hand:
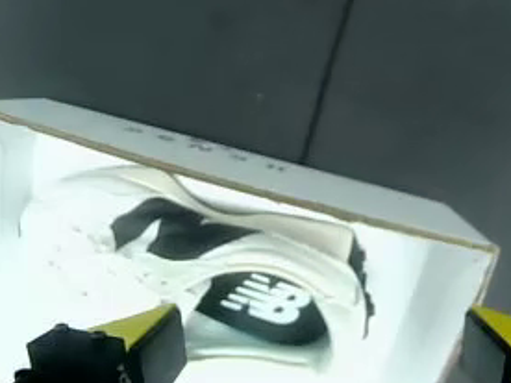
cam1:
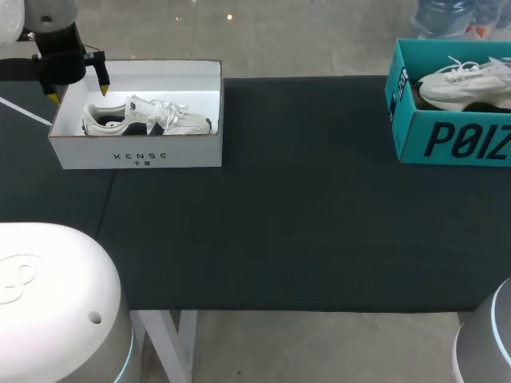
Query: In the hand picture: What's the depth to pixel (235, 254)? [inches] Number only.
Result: 9.2
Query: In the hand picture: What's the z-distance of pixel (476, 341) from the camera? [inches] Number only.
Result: 3.5
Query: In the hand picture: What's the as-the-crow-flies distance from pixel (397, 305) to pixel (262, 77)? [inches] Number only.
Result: 8.6
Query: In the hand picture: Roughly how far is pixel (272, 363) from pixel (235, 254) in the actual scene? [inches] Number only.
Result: 3.5
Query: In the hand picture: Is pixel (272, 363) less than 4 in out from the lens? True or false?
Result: false
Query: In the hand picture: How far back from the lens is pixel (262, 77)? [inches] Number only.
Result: 11.4
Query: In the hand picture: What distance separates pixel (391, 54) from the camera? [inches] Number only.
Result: 10.6
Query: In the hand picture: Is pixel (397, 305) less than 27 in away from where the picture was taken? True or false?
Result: true
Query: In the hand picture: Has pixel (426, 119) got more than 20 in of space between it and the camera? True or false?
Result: false
